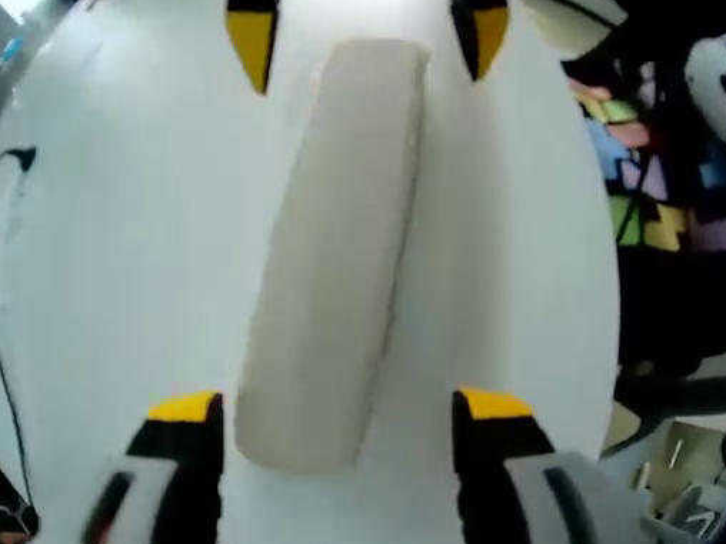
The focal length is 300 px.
Out of the surface at (515, 420) and the surface at (292, 22), which is closer in? Answer in a sentence.
Answer: Out of the surface at (515, 420) and the surface at (292, 22), closest to the camera is the surface at (515, 420).
Between the surface at (515, 420) and the surface at (383, 219), what's the distance? [inches] No need to be exact. Reply in plain English.
Answer: Straight-line distance, the surface at (515, 420) to the surface at (383, 219): 4 inches.
What's the z-distance of the surface at (535, 44) from the camera? [inches] No need to be exact. Tell me briefly.
Answer: The depth of the surface at (535, 44) is 7 inches.
Is the surface at (383, 219) at a shallower depth than the surface at (513, 182)?
Answer: Yep.
how far away is the surface at (516, 89) from the camera in this shot
[inches] No need to be exact. Answer in a sentence.
Answer: From where the picture was taken, the surface at (516, 89) is about 7 inches away.
I need the actual distance from the surface at (535, 44) to the surface at (478, 411), not the on-screen one. [inches] No need to be exact. Answer in a sentence.
Answer: As the crow flies, the surface at (535, 44) to the surface at (478, 411) is 11 inches.
